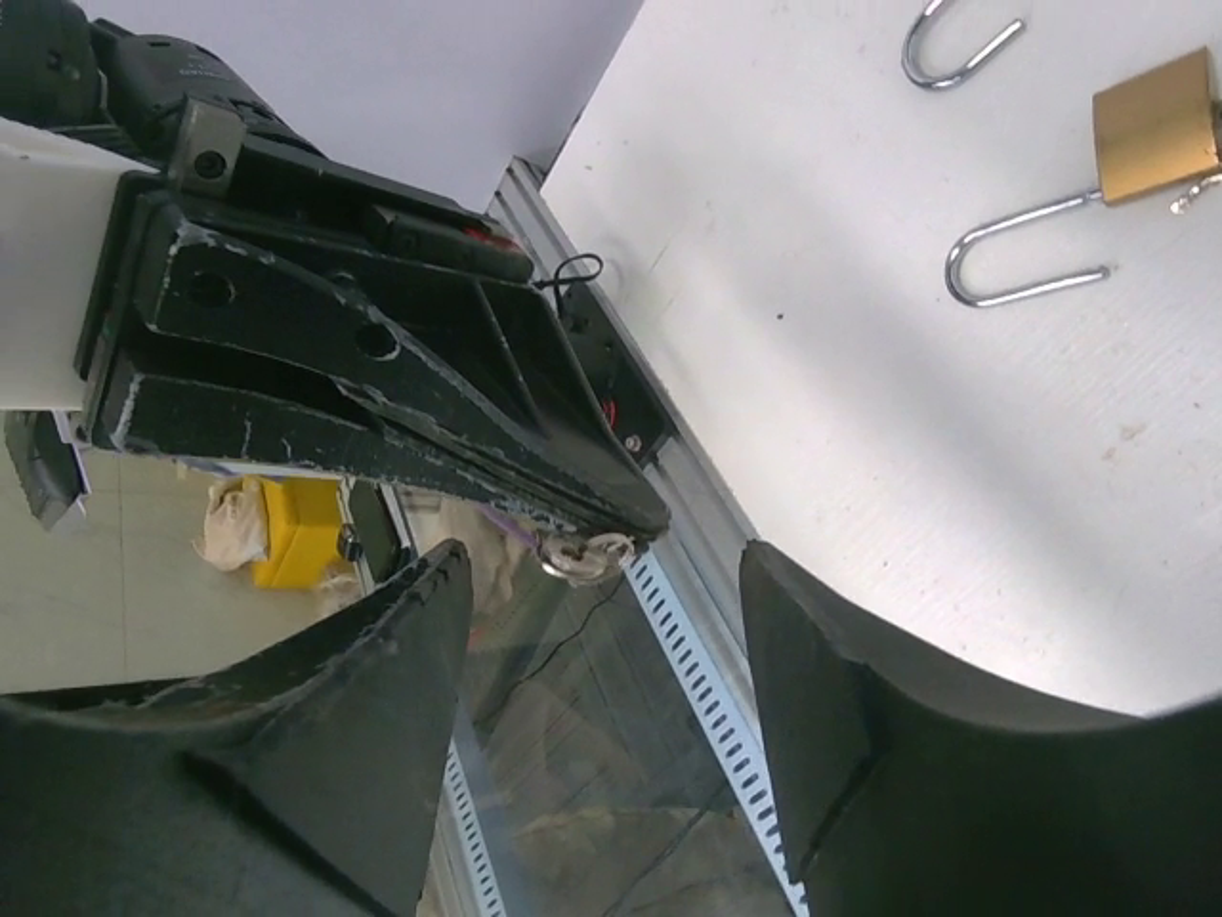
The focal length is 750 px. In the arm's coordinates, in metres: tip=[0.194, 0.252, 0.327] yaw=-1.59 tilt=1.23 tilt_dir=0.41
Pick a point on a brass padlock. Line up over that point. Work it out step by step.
Brass padlock: at (1156, 138)
Spot straight below the gripper: (1108, 566)
Offset right in the picture ≈ 0.040 m
Offset up in the picture ≈ 0.194 m
Picture right, in the arm's axes = (cos(yaw), sin(yaw)) = (cos(-1.59), sin(-1.59)) = (-0.019, -1.000)
Picture up, in the arm's axes = (-sin(yaw), cos(yaw)) = (1.000, -0.019)
Move = offset right × picture right + offset up × picture up = 0.040 × (-0.019, -1.000) + 0.194 × (1.000, -0.019) = (0.193, -0.044) m
New position = tip + move = (0.194, 0.252) + (0.193, -0.044) = (0.387, 0.208) m
Distance to move = √(0.193² + (-0.044)²) = 0.198 m
Lined up to begin with (within 0.02 m)? 0.198 ≥ 0.02, so no
